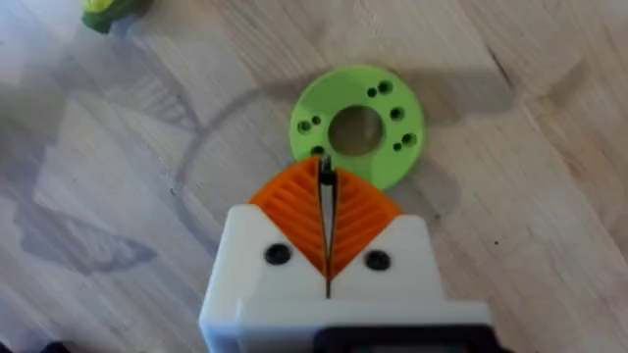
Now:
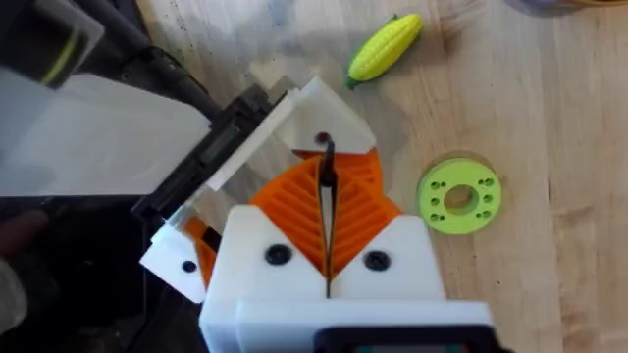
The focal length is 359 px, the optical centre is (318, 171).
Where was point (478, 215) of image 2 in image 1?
[396, 146]
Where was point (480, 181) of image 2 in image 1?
[371, 92]
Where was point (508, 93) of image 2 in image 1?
out of view
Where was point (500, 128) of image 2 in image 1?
[369, 0]
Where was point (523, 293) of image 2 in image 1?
[545, 246]
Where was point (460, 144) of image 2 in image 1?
[322, 51]
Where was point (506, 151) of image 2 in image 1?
[397, 31]
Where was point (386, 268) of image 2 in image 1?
on the gripper
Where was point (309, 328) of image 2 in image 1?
moved
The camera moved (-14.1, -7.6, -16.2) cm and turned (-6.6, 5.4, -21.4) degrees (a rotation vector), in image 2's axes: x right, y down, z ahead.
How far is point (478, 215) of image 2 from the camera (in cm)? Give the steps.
Same point in image 1: (396, 146)
Lens distortion: small
With the camera's turn undone = (396, 146) rotated by (6.6, -5.4, 21.4) degrees = (374, 130)
Disparity in x = 374 - 478 = -104 px
Pixels from centre = 374 - 318 = 56 px
Depth = (focal length * move right - pixels from centre * move ahead) / disparity = (359 * (-14.1) - 56 * (-16.2)) / (-104) = (-5061.9 - (-907.2)) / (-104) = -4154.7 / (-104) = 39.9 cm
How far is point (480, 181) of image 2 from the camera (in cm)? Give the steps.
Same point in image 1: (371, 92)
Lens distortion: small
With the camera's turn undone = (371, 92) rotated by (6.6, -5.4, 21.4) degrees = (372, 69)
Disparity in y = 69 - 181 = -112 px
Pixels from centre = 69 - 171 = -102 px
Depth = (focal length * move down - pixels from centre * move ahead) / disparity = (359 * (-7.6) - (-102) * (-16.2)) / (-112) = (-2728.4 - 1652.4) / (-112) = -4380.8 / (-112) = 39.1 cm
